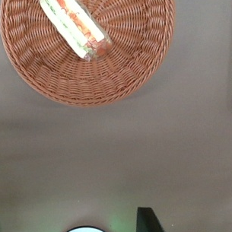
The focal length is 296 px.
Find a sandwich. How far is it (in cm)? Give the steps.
Position in the image: (74, 17)
Opposite edges: (58, 32), (86, 10)
Size in pixels = sqrt((86 - 58)^2 + (32 - 10)^2) = 36 px
Actual size ≈ 5.5 cm
Depth = focal length * actual size / size in pixels = 296 * 5.5 / 36 = 45.2 cm
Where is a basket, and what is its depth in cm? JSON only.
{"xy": [133, 46], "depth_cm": 54.7}
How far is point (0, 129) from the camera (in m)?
0.629
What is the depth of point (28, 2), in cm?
52.1
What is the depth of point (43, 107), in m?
0.610
